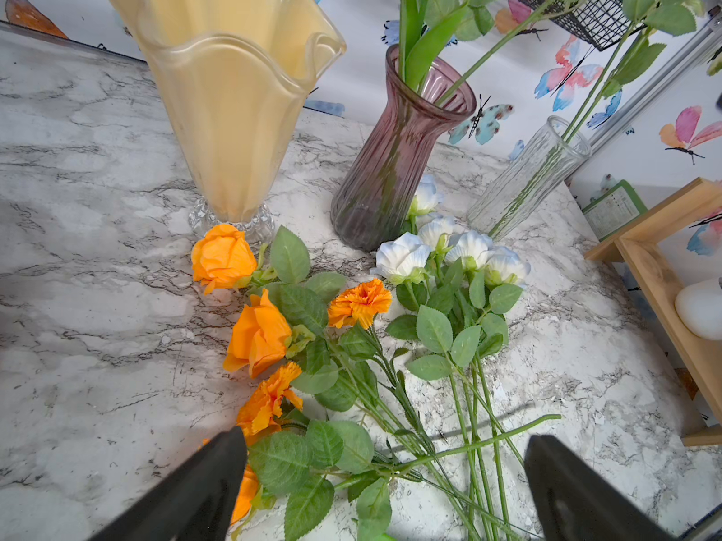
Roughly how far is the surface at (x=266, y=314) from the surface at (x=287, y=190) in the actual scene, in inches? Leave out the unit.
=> 8.4
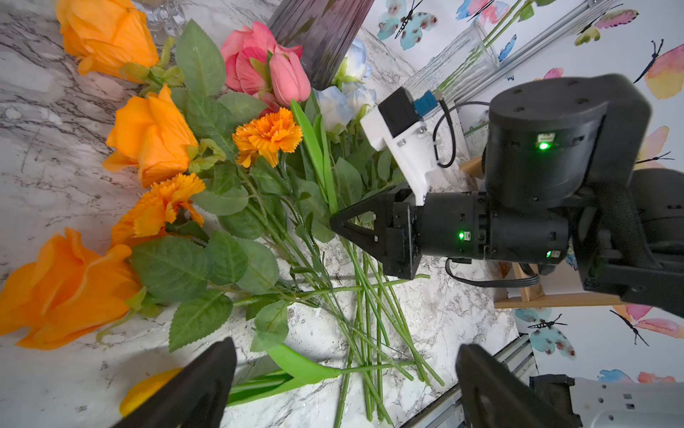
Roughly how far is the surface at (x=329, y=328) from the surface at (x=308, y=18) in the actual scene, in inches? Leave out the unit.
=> 12.9
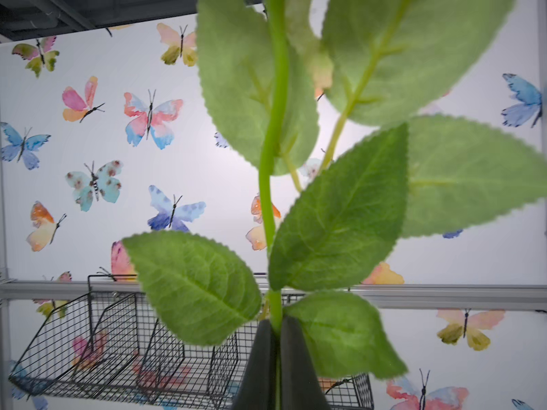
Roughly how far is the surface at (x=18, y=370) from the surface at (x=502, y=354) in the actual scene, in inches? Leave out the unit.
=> 41.8
